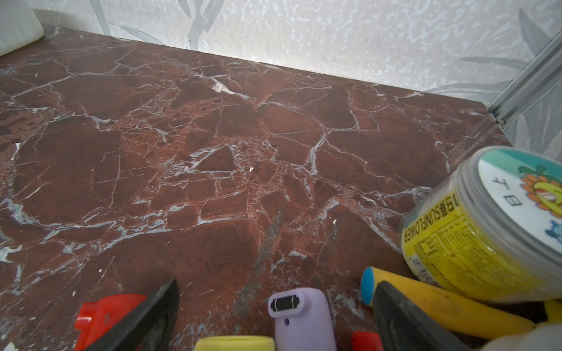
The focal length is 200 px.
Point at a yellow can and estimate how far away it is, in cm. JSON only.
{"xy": [481, 232], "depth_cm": 11.7}
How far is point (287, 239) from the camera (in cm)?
18.0
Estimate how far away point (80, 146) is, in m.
0.227
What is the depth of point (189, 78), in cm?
32.7
